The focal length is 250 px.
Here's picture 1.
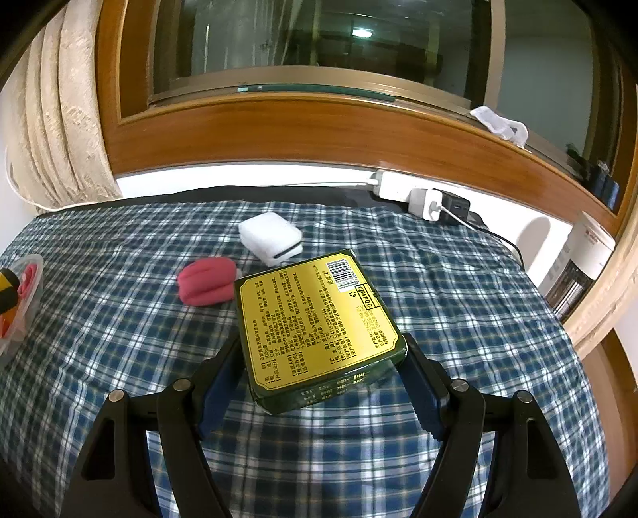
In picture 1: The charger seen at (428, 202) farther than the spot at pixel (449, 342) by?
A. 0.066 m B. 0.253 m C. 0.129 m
C.
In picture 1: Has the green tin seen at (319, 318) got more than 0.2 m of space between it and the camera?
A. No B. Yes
A.
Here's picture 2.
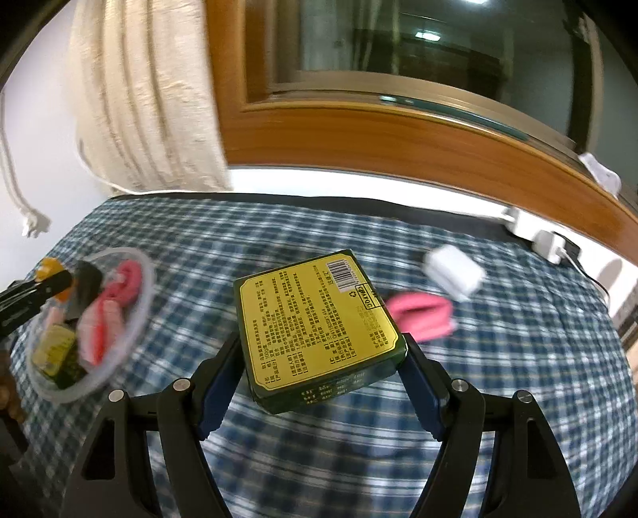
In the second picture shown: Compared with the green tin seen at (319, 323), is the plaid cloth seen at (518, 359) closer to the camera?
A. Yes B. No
B.
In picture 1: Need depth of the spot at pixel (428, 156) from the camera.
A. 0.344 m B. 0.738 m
A.
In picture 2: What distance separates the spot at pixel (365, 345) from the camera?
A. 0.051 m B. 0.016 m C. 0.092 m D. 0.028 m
C.
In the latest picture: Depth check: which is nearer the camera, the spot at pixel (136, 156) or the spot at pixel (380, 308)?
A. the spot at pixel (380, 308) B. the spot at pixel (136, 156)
A.
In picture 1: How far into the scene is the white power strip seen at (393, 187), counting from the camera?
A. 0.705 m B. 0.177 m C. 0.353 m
C.
